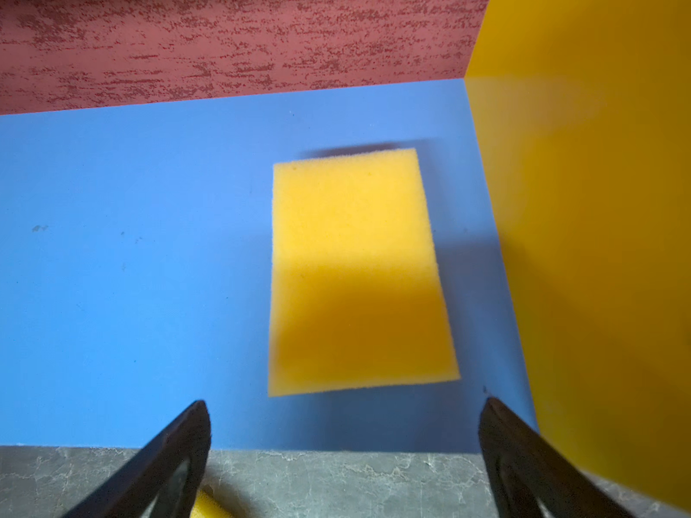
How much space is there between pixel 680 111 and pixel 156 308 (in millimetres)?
202

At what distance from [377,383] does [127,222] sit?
0.552 ft

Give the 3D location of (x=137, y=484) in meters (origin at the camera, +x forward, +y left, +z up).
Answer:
(0.065, 0.046, -0.047)

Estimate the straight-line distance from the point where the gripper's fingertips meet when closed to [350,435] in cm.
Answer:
3.9

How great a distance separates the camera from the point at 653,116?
70 millimetres

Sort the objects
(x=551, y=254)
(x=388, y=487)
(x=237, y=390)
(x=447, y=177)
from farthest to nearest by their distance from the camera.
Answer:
1. (x=388, y=487)
2. (x=447, y=177)
3. (x=237, y=390)
4. (x=551, y=254)

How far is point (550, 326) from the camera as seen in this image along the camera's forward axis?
0.113m

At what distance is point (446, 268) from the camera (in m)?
0.149

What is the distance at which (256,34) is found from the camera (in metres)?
0.324

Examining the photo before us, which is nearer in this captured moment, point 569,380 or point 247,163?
point 569,380

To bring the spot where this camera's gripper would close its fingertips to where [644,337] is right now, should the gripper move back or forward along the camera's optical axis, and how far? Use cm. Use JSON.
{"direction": "back", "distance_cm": 2.0}

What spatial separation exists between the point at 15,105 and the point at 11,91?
0.095ft

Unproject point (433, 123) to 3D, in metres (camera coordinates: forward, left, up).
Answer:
(0.182, -0.055, 0.079)

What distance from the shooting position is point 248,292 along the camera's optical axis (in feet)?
0.498

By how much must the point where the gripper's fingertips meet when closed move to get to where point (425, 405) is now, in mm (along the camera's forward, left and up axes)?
(33, -36, -11)

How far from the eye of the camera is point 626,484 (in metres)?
0.083

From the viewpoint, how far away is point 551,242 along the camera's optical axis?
0.111 m

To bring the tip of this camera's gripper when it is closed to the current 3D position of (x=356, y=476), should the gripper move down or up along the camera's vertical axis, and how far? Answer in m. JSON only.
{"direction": "down", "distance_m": 0.119}

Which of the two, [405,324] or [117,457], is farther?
[117,457]

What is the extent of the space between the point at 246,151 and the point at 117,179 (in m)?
0.084

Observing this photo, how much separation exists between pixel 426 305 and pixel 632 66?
0.281ft

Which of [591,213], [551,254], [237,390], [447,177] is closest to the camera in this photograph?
[591,213]

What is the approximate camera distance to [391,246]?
0.124 m

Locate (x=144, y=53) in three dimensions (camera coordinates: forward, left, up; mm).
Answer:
(345, 246, 234)

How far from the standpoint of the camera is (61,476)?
0.257 m

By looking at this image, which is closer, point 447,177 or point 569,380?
point 569,380

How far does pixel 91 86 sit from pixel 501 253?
20.99 inches
